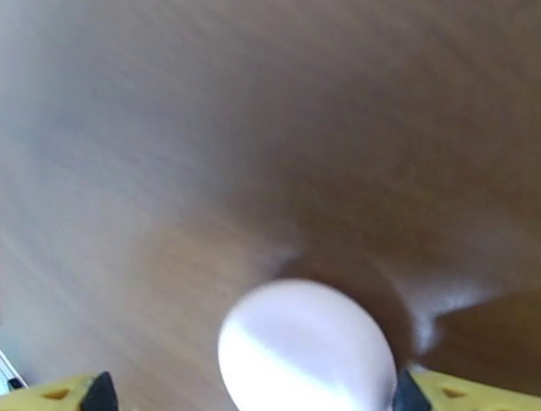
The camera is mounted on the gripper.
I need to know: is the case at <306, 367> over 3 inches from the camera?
Yes
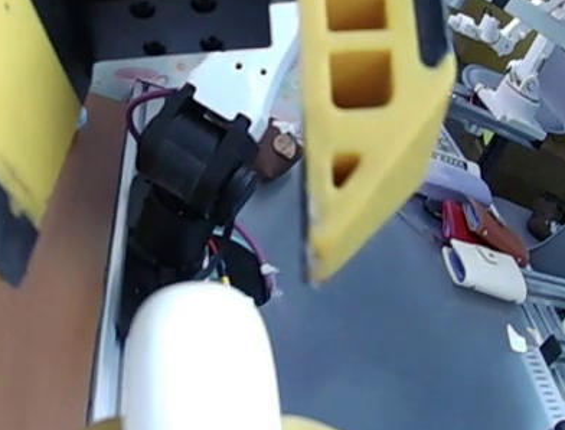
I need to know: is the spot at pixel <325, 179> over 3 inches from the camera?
Yes
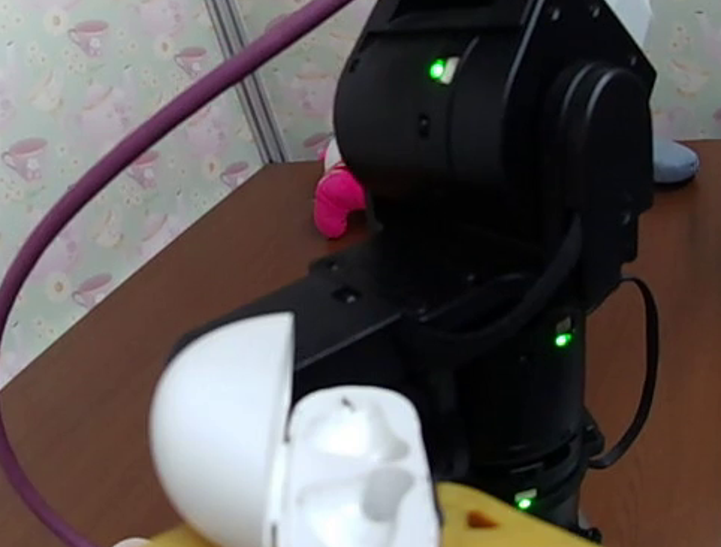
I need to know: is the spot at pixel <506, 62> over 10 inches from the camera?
No
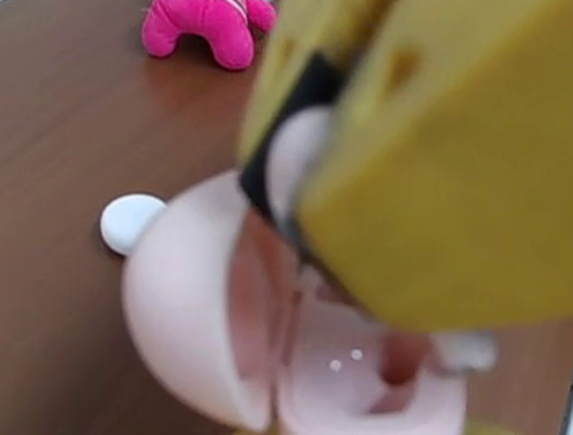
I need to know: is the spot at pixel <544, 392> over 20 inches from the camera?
No
